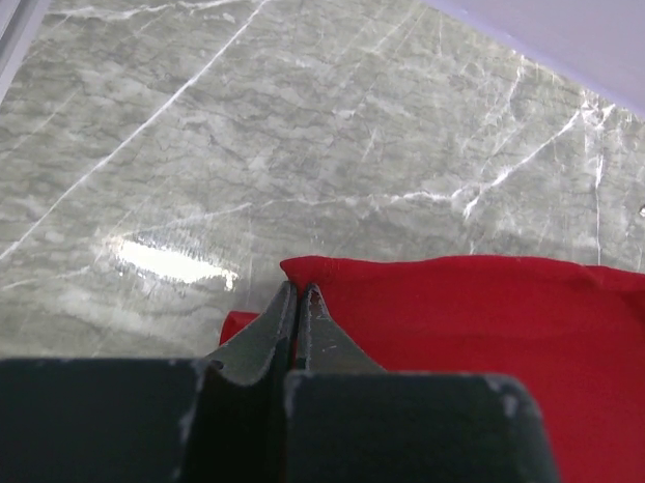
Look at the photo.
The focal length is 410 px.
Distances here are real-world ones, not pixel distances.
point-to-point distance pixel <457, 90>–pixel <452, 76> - 13 mm
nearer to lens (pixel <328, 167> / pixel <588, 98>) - pixel <328, 167>
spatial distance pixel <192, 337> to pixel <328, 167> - 148 mm
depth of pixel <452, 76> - 333 mm
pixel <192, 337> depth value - 254 mm
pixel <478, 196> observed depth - 327 mm
